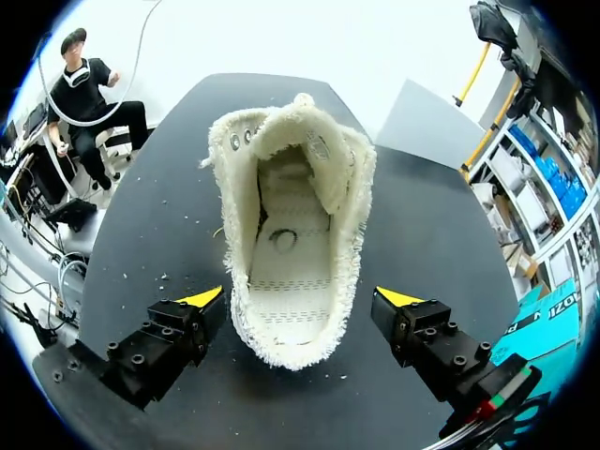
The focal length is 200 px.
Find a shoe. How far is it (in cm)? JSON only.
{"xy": [294, 171], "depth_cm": 19.3}
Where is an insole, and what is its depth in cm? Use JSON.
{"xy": [291, 276], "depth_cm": 14.7}
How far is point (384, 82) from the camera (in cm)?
26.3
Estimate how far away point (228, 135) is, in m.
0.098
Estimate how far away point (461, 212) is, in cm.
27.7
